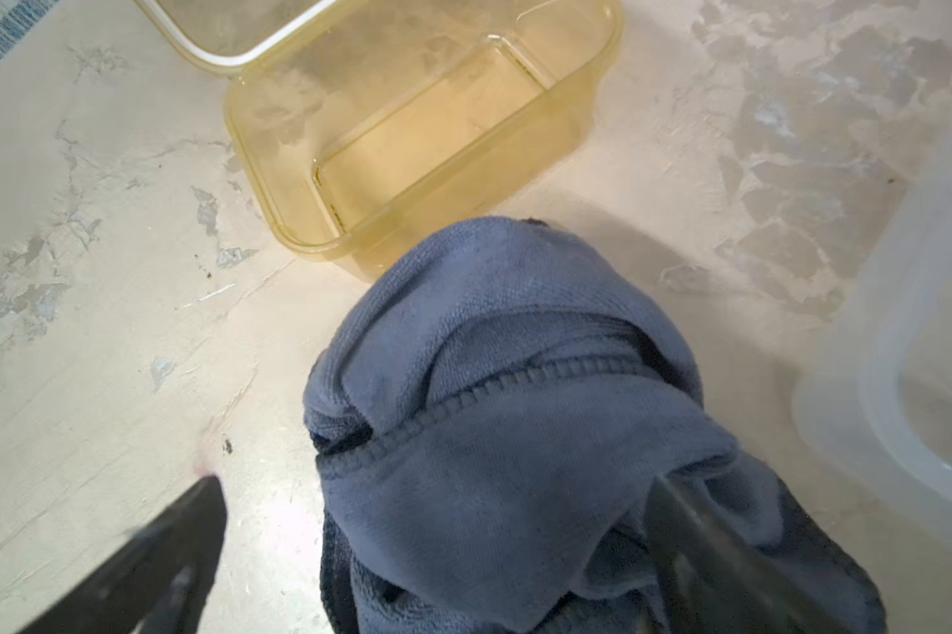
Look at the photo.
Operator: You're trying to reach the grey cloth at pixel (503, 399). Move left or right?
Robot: Right
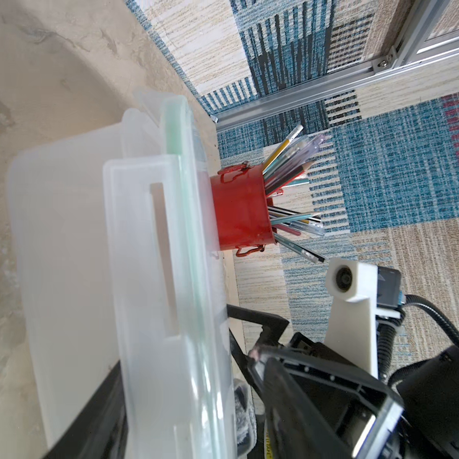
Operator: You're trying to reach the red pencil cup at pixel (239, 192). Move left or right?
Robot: Right
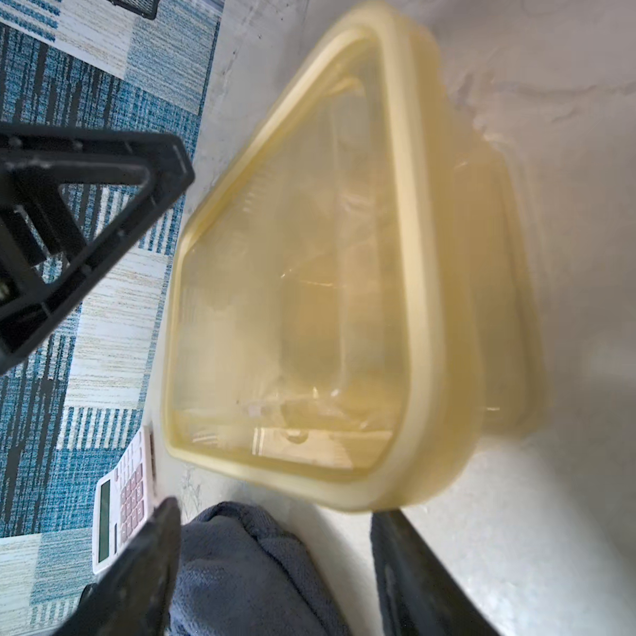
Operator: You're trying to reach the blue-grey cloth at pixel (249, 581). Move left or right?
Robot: Left
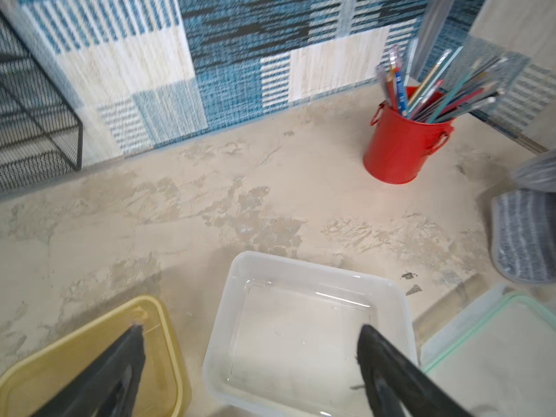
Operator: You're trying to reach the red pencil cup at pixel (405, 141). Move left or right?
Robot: Right
